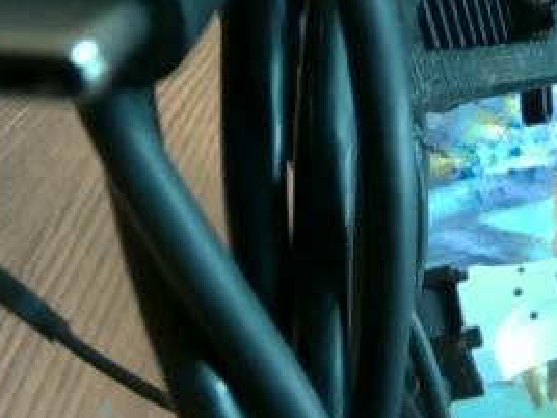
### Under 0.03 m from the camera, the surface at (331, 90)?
No

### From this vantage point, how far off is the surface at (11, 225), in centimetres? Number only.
42.4

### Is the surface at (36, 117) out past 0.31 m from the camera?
Yes

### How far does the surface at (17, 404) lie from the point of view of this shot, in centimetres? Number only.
37.6

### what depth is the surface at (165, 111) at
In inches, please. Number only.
23.4

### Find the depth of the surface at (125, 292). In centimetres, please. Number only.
46.8

